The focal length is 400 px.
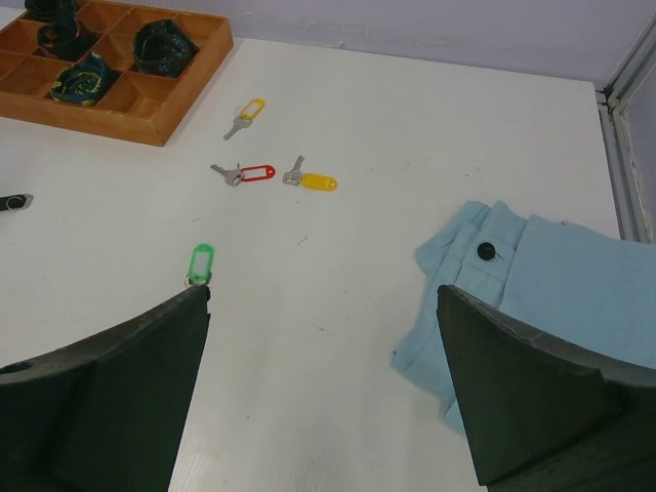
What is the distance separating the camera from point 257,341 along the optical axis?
40.7 centimetres

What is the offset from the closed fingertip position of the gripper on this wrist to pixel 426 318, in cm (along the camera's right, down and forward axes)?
(9.6, 5.0, 23.0)

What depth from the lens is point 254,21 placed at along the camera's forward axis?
69.4 cm

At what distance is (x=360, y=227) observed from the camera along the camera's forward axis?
48.0 centimetres

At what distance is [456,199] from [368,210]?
11.3 centimetres

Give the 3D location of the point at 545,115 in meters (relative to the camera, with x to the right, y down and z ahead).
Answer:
(0.320, -0.194, 0.583)

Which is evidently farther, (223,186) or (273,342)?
(223,186)

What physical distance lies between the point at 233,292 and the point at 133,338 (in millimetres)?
350

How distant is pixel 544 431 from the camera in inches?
3.02

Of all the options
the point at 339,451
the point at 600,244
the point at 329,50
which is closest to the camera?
the point at 339,451

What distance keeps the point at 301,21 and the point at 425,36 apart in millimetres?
211

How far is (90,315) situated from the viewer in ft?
1.393

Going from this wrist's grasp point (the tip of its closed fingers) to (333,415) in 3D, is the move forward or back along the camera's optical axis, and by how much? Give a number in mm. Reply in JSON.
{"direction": "forward", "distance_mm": 219}

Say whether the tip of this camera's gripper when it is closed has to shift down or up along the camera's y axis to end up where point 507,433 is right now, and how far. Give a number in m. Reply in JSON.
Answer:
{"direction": "down", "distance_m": 0.027}

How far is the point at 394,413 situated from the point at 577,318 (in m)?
0.188

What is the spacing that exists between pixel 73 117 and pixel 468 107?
567 millimetres

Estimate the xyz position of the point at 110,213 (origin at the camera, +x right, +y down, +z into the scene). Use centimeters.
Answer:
(-27.2, -4.2, 49.6)

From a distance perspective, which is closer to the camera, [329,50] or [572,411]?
[572,411]

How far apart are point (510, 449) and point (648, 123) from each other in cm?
64.7

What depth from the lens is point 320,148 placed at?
0.551 m

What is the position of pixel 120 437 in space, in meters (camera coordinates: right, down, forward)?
(-0.045, 0.041, 0.085)

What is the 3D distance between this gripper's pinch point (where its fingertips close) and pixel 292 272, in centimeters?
30.2

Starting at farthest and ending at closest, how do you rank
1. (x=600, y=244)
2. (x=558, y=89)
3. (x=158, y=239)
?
(x=558, y=89)
(x=158, y=239)
(x=600, y=244)

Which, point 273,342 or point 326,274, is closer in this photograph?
point 273,342

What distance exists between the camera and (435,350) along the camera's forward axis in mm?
355

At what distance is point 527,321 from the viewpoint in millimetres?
358

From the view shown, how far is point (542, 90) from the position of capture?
2.012 feet
